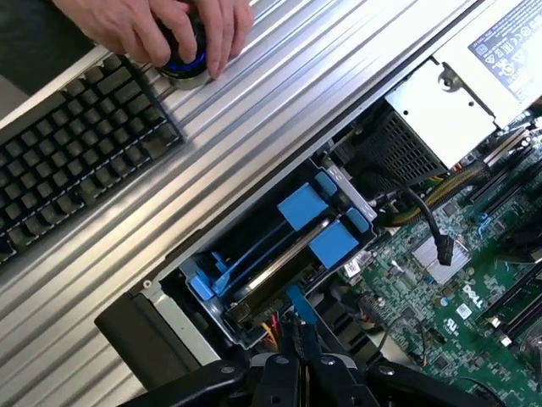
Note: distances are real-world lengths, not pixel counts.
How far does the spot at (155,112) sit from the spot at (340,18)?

9.8 inches

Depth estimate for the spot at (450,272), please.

13.2 inches

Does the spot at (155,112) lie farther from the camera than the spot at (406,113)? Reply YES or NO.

YES

